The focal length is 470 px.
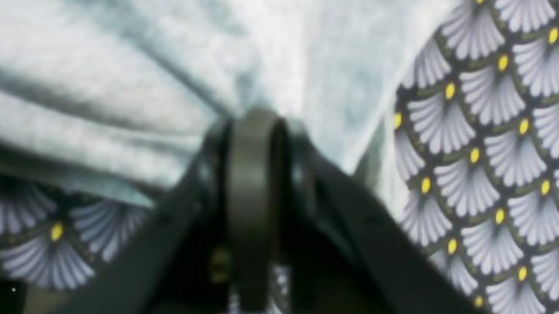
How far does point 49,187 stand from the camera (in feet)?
0.516

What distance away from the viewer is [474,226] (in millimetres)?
201

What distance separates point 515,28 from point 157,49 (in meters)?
0.149

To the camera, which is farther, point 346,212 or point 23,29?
point 23,29

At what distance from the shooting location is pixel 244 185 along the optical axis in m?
0.090

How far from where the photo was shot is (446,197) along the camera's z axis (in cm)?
19.8

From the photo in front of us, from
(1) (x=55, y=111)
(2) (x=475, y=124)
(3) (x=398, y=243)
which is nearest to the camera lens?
(3) (x=398, y=243)

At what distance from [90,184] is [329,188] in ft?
0.310

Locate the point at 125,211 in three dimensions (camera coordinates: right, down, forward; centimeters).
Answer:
(-5.5, 1.9, 16.4)

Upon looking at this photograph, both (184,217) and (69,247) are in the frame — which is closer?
(184,217)

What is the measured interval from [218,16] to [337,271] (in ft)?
0.298

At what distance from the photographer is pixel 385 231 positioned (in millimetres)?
80

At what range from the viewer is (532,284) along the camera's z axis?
208 millimetres

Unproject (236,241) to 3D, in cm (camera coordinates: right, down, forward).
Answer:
(-0.9, 1.7, 9.2)

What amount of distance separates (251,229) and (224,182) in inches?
0.47

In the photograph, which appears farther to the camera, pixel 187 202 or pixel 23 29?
pixel 23 29

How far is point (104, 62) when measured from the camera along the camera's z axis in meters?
0.134

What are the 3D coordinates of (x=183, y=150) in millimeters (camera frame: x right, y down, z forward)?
(-28, -2, 137)

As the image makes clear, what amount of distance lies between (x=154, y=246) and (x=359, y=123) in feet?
0.284

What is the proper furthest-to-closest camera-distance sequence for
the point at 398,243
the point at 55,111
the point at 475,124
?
the point at 475,124 → the point at 55,111 → the point at 398,243

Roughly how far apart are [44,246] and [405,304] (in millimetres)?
136

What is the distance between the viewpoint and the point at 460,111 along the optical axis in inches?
7.75

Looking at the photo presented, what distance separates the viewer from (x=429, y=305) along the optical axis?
0.063 m
